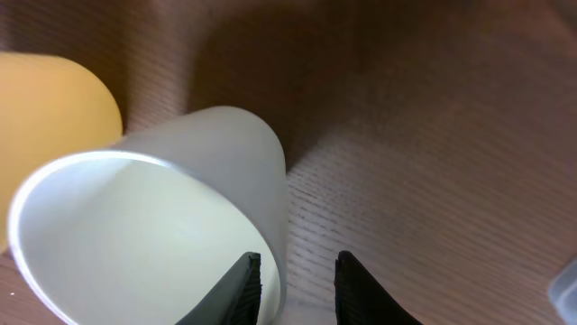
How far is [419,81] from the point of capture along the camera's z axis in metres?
0.132

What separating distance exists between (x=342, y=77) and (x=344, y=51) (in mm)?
11

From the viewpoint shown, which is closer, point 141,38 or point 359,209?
point 141,38

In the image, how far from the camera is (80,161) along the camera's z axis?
0.075 metres

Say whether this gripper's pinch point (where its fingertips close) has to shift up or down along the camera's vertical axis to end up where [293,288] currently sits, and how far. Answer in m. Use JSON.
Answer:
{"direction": "down", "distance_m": 0.049}

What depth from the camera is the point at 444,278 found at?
6.90 inches

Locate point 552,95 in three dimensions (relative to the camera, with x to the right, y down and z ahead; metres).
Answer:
(0.116, -0.030, 0.128)

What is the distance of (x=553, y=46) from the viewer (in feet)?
0.396

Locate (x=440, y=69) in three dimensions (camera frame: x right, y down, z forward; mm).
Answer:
(66, -41, 129)

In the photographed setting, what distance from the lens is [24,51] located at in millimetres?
145

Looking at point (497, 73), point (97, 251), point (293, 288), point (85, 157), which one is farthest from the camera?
point (293, 288)

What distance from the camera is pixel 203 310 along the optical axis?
0.061 meters

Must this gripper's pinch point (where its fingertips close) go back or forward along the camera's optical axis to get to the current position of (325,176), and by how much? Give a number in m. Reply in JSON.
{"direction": "forward", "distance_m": 0.060}

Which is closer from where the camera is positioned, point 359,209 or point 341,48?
point 341,48

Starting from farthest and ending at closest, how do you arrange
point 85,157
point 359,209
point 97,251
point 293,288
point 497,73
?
point 293,288 > point 359,209 > point 497,73 > point 97,251 > point 85,157

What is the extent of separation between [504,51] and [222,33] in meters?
0.123

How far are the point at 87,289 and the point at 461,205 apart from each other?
170mm

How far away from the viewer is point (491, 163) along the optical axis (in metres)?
0.144

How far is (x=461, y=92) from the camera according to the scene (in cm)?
13.2

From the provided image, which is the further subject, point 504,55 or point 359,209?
point 359,209

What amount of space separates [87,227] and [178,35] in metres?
0.089

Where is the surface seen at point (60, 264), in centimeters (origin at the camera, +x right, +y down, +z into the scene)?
(-7.2, 3.2, 9.1)

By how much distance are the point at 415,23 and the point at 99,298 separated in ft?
0.523

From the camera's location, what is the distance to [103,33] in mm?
137

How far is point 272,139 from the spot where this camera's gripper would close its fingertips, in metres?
0.063

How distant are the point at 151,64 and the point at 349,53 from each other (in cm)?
9.4

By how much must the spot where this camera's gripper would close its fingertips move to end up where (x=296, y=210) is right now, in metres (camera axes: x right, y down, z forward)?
(0.004, -0.007, 0.071)
